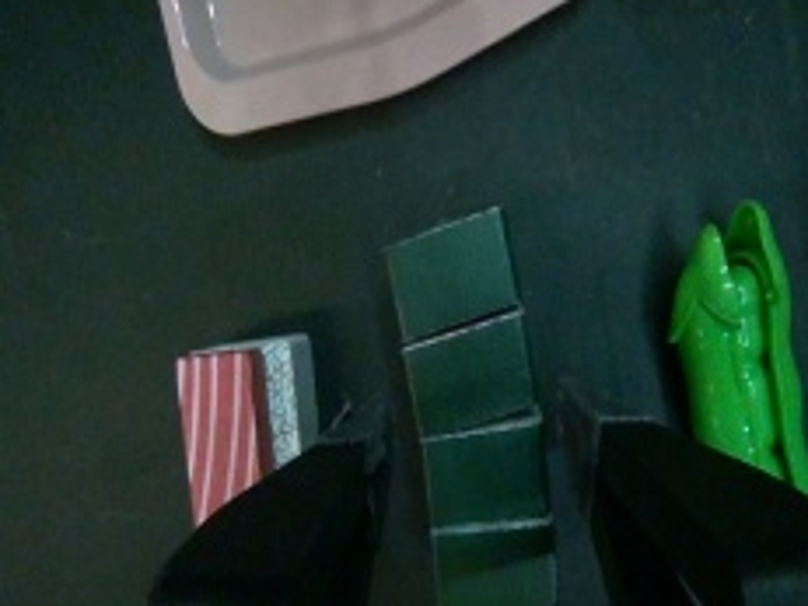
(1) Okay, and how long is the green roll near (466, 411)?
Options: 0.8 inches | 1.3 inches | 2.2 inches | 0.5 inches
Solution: 1.3 inches
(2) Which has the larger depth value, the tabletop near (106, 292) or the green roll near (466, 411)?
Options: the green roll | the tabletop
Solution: the tabletop
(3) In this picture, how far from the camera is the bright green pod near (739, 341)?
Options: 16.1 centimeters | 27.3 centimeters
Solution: 16.1 centimeters
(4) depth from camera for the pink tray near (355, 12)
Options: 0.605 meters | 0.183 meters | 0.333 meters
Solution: 0.183 meters
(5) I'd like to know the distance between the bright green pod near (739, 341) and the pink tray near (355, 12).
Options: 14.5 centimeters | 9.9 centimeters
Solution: 14.5 centimeters
